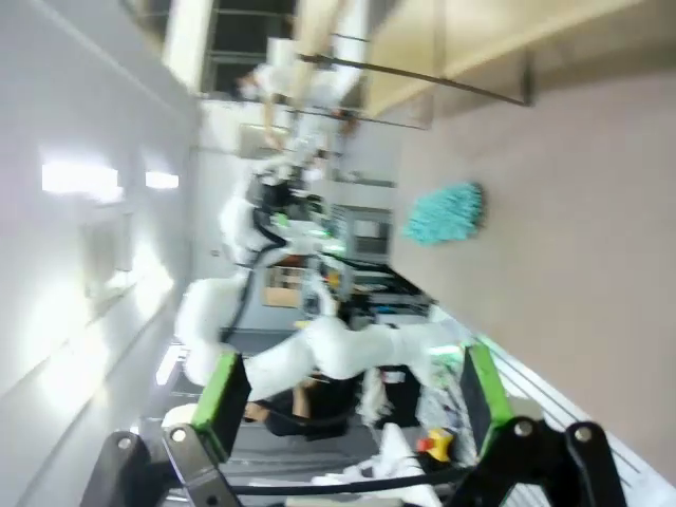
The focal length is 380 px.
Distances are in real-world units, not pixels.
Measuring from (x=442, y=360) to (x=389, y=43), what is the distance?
0.785 meters

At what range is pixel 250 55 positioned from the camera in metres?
5.749

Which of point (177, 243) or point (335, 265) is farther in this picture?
point (177, 243)

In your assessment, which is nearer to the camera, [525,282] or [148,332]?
[525,282]

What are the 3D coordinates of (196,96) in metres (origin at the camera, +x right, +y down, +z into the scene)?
(-2.309, -2.674, 5.524)

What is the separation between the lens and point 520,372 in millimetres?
723

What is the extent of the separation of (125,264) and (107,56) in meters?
1.827

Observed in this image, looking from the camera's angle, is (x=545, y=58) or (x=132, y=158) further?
(x=132, y=158)

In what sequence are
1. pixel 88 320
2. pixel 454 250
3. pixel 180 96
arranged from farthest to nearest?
1. pixel 180 96
2. pixel 88 320
3. pixel 454 250

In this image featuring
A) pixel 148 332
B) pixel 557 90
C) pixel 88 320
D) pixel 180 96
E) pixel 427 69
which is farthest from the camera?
pixel 180 96

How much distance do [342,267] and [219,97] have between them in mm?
4581

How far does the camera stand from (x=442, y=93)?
82.0 centimetres

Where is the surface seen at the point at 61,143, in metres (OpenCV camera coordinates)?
(-1.798, -0.765, 1.928)

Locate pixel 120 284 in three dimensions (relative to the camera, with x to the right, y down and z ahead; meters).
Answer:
(-1.912, 0.208, 2.970)

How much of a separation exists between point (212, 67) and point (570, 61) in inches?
255.18

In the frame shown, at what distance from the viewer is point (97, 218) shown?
8.316 feet

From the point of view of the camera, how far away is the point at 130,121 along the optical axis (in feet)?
10.056

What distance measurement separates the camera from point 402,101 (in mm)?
651

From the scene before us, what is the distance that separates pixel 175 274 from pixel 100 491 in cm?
509.1

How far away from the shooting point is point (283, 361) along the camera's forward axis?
3.072 feet

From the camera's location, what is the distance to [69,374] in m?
1.990

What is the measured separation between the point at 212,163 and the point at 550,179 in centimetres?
582.5

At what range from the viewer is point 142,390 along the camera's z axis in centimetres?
331.6
